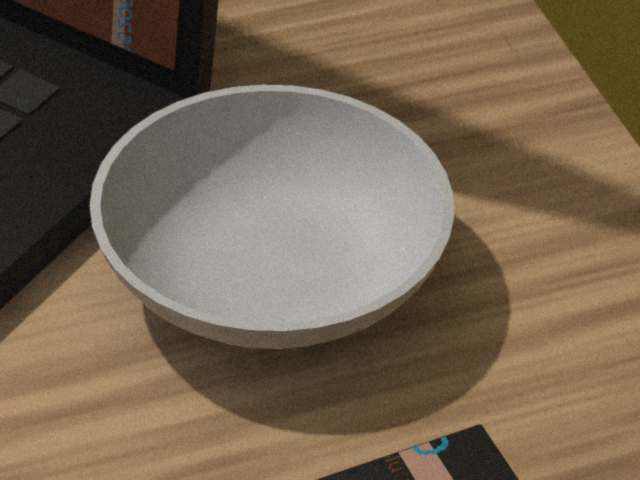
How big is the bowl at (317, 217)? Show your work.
Physical span ≈ 10.3 cm
Edges: (91, 217), (453, 217)
Apparent span = 453 - 91 = 362 px
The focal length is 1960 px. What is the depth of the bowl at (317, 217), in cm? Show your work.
Depth = focal length * physical span / apparent span = 1960 * 10.3 / 362 = 55.8 cm
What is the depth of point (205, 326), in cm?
53.1
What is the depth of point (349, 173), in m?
0.600
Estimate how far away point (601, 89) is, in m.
0.648
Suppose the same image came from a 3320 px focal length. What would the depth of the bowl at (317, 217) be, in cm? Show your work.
Depth = focal length * physical span / apparent span = 3320 * 10.3 / 362 = 94.5 cm
